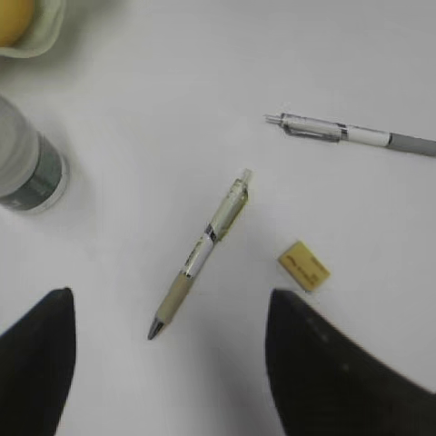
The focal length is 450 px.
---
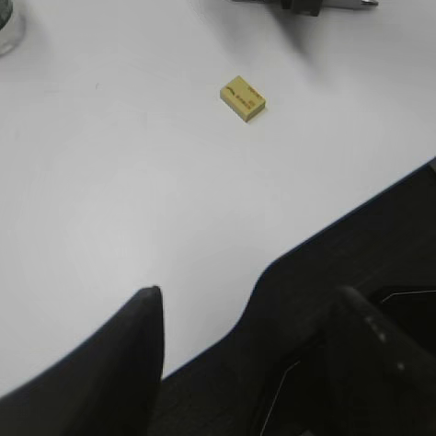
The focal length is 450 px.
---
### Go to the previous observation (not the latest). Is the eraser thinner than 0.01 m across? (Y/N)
N

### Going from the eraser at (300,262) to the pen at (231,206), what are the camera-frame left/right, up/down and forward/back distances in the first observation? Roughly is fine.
Left by 0.05 m, up by 0.04 m and forward by 0.01 m

